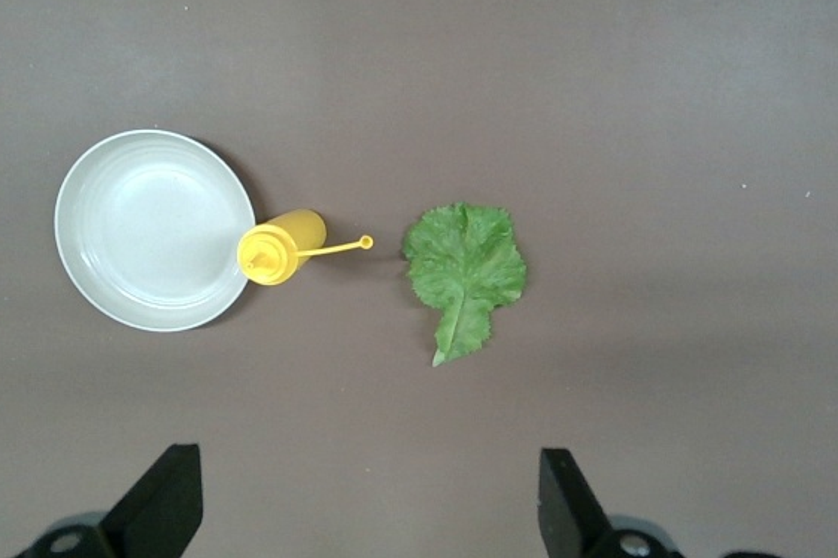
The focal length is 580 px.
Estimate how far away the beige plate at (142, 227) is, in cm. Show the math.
True span ≈ 20.1 cm
Edges: (138, 329), (166, 131)
Apparent span = √((166 - 138)² + (329 - 131)²) = 200 px
Depth = focal length · true span / apparent span = 580 · 20.1 / 200 = 58.3 cm
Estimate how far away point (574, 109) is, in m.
0.56
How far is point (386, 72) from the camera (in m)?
0.55
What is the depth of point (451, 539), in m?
0.64
